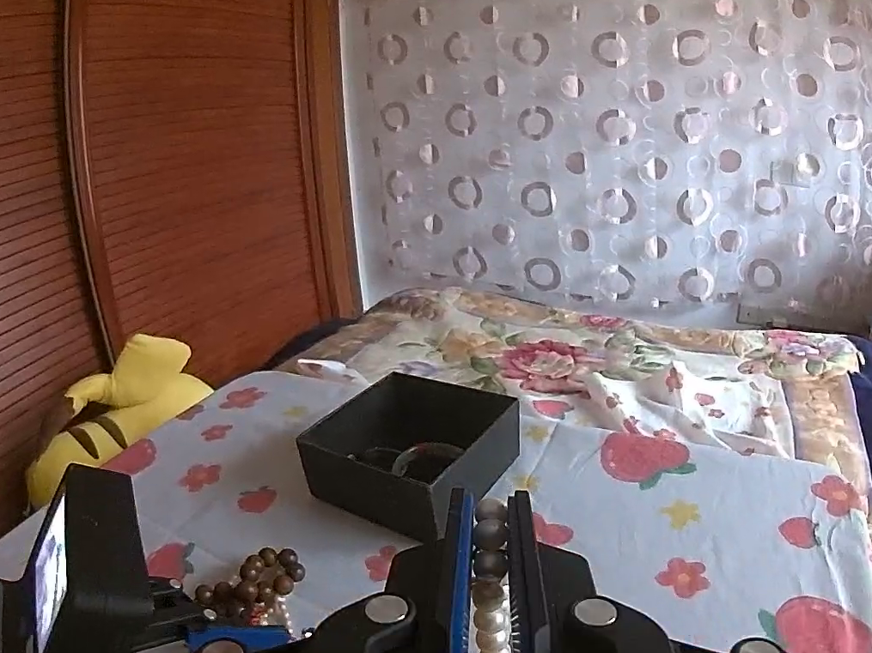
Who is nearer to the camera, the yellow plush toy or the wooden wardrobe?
The yellow plush toy.

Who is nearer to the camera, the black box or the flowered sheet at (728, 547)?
The flowered sheet.

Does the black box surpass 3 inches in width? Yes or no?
Yes.

